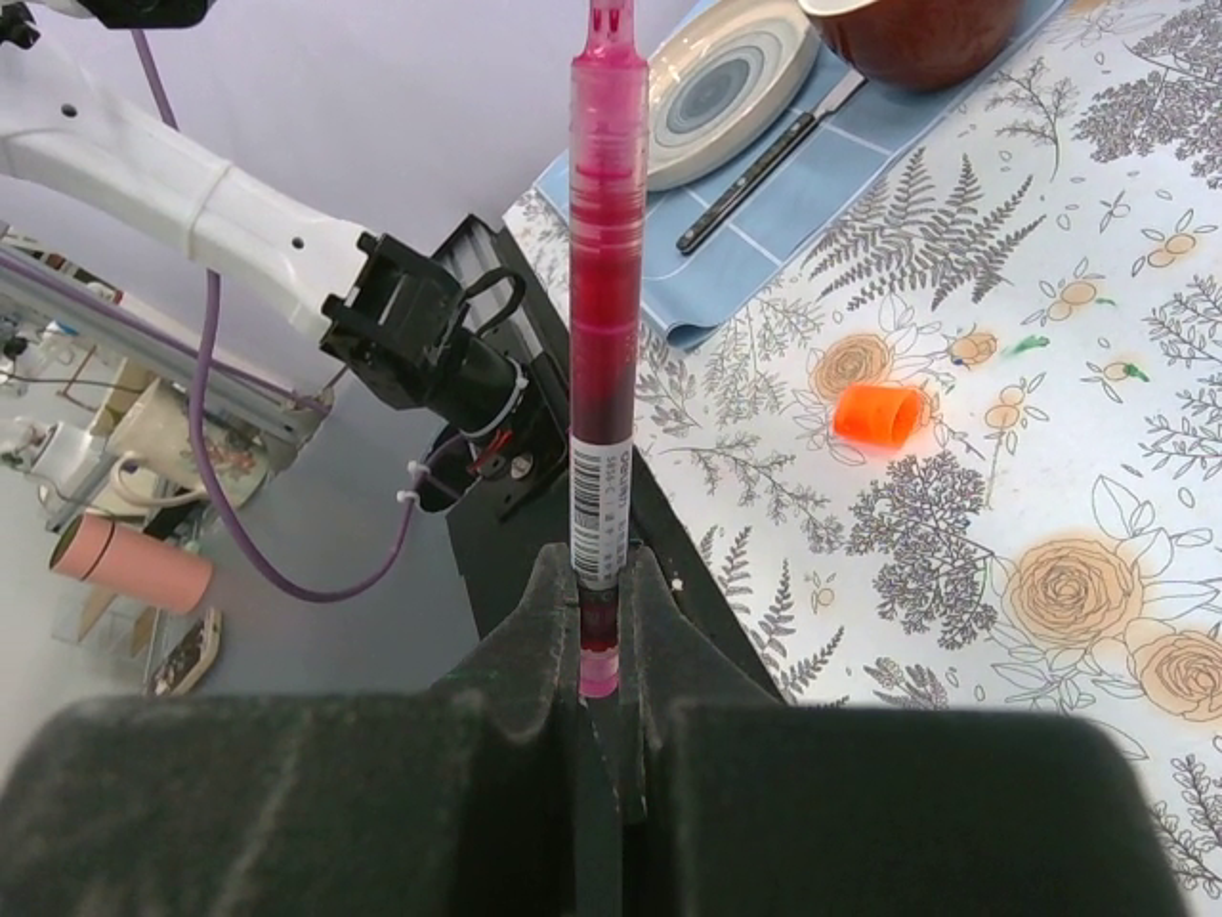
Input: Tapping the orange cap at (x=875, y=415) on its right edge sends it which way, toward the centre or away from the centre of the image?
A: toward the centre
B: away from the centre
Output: A
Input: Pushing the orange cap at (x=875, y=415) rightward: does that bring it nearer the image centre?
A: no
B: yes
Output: A
